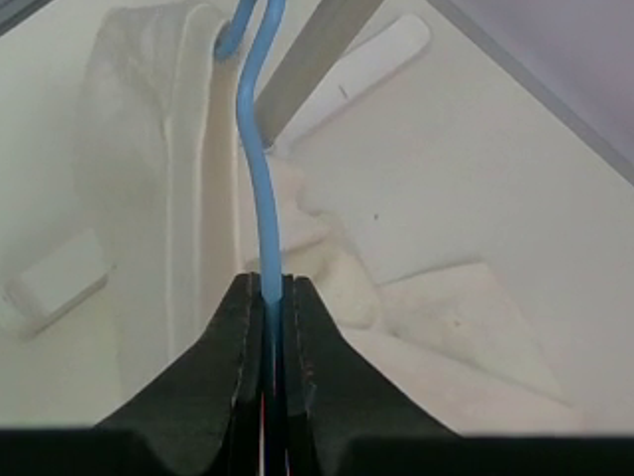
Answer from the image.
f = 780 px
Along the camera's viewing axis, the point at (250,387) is 9.4 centimeters out.
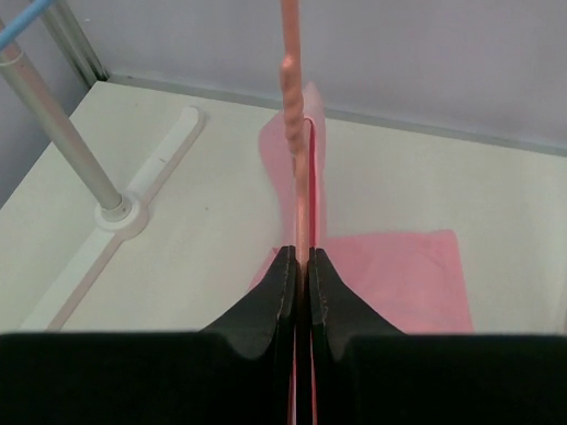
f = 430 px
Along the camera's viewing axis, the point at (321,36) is 53.3 centimeters out.
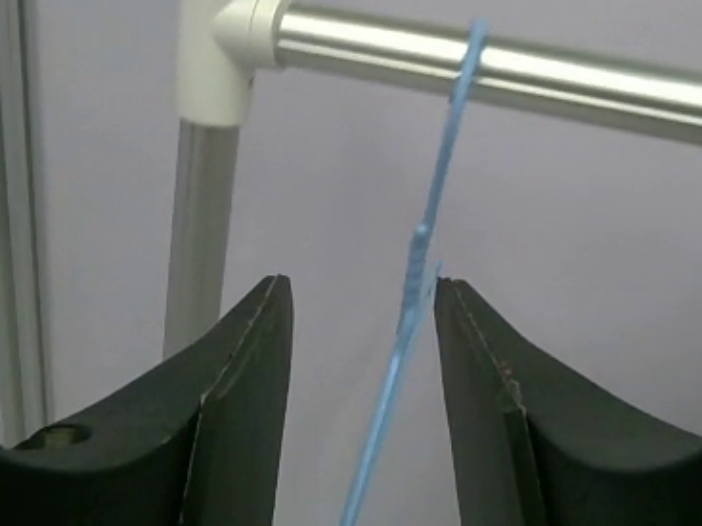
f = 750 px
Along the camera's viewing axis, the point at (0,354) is 60.4 centimeters out.
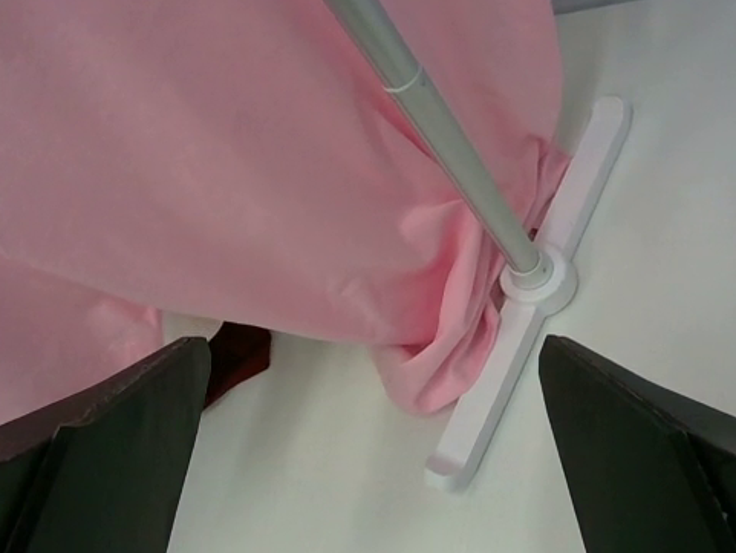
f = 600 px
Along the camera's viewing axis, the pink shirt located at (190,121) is 31.2 centimeters out.
